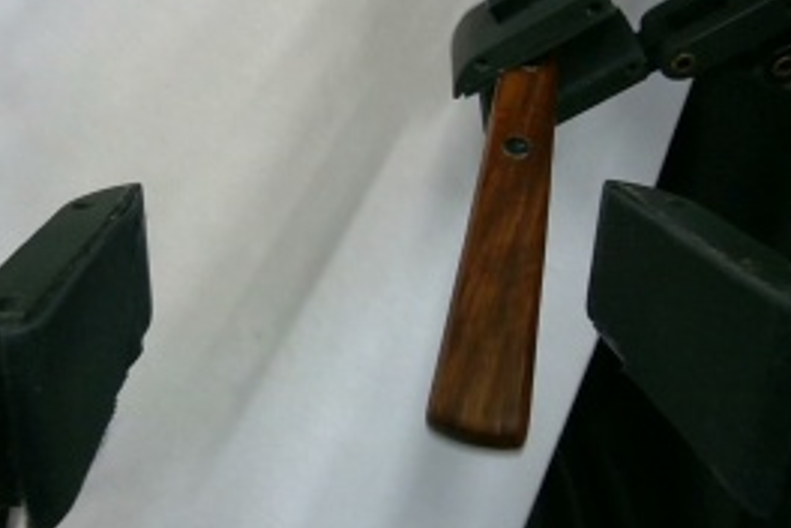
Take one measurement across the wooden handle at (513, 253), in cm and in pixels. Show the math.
Actual size ~ 1.3 cm
Endpoints: (465, 249), (542, 256)
Size in the image = sqrt((542 - 465)**2 + (256 - 249)**2) = 77 px
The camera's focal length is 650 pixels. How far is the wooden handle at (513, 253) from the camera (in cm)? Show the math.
Distance = focal length * actual size / size in the image = 650 * 1.3 / 77 = 11.0 cm
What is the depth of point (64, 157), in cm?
19.1
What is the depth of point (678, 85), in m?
0.225
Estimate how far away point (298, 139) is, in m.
0.201
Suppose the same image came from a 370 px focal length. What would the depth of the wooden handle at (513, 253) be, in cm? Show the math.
Distance = focal length * actual size / size in the image = 370 * 1.3 / 77 = 6.2 cm
